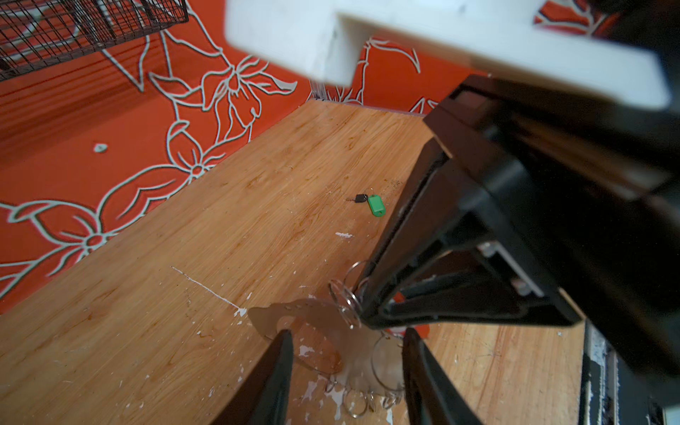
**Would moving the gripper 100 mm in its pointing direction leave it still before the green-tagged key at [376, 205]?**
Yep.

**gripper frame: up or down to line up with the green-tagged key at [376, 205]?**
Shift down.

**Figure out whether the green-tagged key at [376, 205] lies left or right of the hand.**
Pretty sure it's right.

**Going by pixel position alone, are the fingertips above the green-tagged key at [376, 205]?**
Nope.

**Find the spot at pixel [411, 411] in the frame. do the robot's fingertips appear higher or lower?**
In the frame, the robot's fingertips appear higher than the spot at pixel [411, 411].

